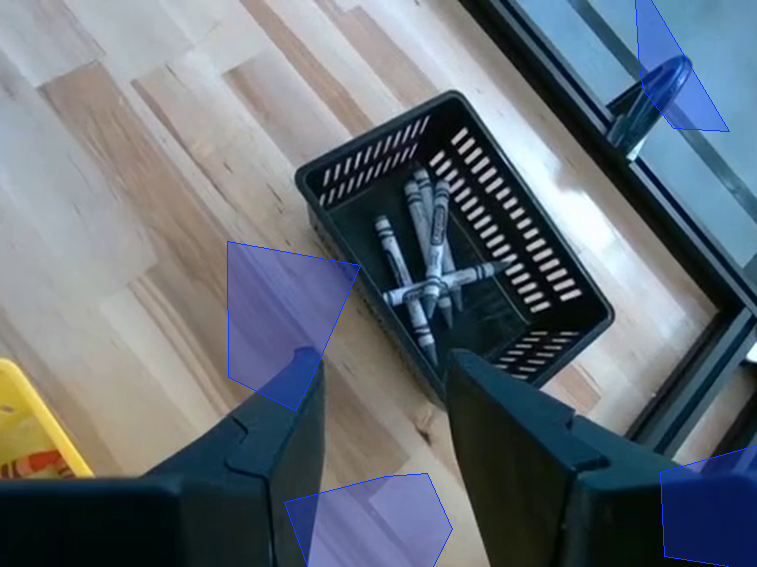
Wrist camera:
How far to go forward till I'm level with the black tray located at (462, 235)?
21.5 cm.
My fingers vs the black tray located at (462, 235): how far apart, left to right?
Right by 6.2 cm.
